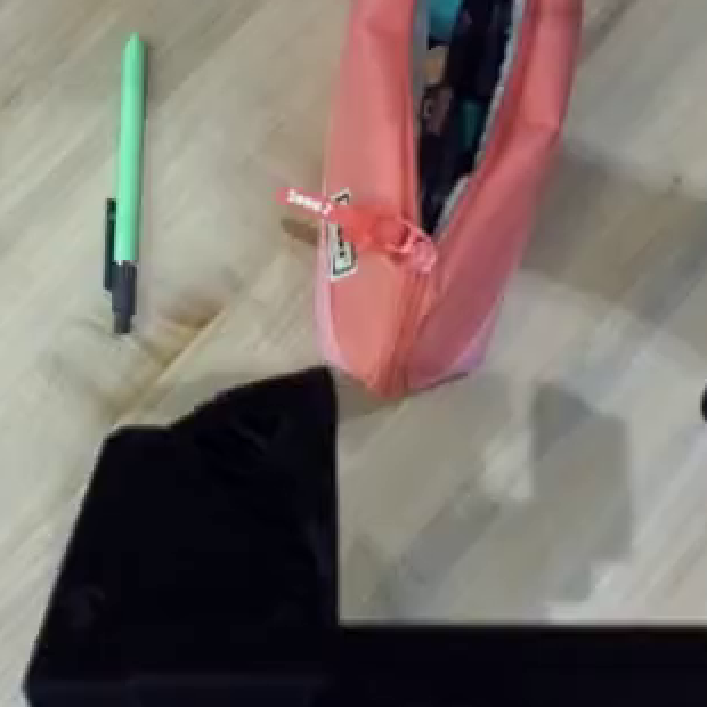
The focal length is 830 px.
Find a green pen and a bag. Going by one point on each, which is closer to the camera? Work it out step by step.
Green pen: at (135, 58), depth ≈ 39.8 cm
Bag: at (418, 252), depth ≈ 30.6 cm
Compare the depths: 30.6 < 39.8
Closer to the camera: bag
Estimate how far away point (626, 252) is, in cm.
40.3
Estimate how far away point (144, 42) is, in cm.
40.7
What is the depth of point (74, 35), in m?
0.406
